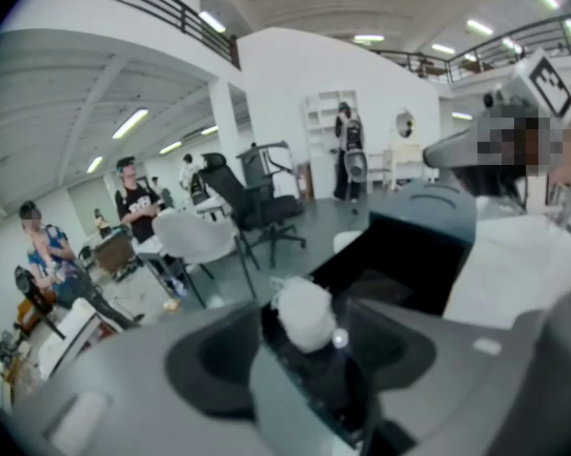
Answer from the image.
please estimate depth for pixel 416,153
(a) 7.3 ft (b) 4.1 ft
(a)
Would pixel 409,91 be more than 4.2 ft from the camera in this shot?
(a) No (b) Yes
(b)
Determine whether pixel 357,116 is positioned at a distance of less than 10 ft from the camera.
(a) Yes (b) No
(a)
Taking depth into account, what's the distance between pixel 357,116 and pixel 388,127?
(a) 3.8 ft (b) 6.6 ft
(a)
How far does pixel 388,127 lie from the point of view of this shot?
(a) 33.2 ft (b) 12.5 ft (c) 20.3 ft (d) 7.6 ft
(d)
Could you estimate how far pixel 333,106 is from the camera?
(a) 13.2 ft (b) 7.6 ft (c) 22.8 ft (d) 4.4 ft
(b)
